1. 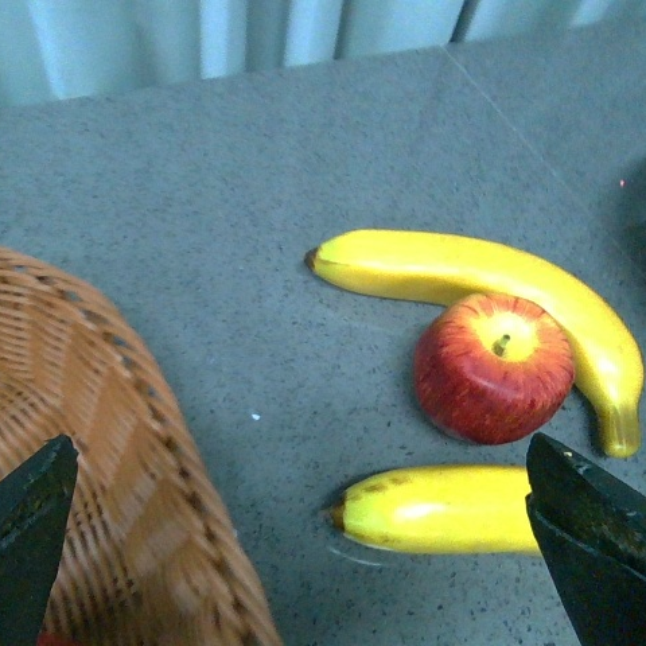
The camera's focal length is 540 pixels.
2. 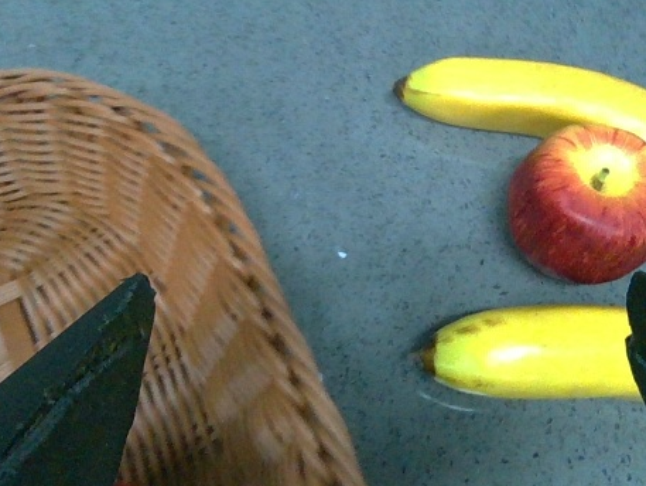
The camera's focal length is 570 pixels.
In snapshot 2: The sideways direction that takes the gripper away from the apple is left.
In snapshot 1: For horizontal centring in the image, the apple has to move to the left.
